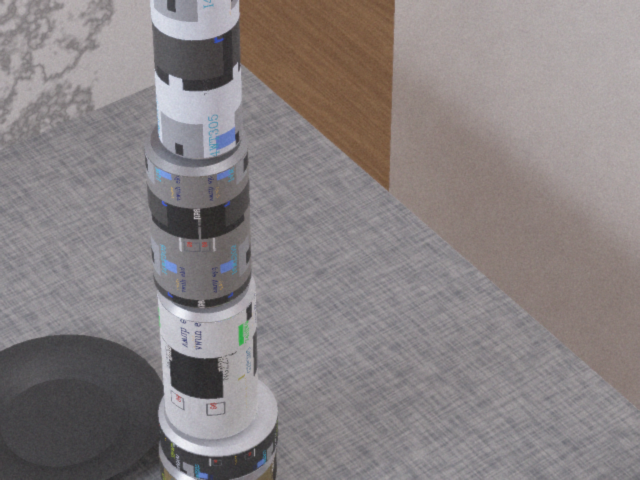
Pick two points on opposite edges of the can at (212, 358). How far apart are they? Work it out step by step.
Actual span ≈ 6.4 cm
Edges: (162, 362), (256, 356)
Span in pixels = sqrt((256 - 162)^2 + (362 - 356)^2) = 94 px
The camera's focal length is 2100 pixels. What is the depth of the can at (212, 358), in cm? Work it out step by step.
Depth = focal length * actual span / span in pixels = 2100 * 6.4 / 94 = 143.0 cm
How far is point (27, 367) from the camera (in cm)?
160.8
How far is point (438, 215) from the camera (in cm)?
215.1
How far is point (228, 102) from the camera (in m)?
1.293
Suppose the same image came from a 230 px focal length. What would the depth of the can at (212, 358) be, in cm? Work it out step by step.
Depth = focal length * actual span / span in pixels = 230 * 6.4 / 94 = 15.7 cm
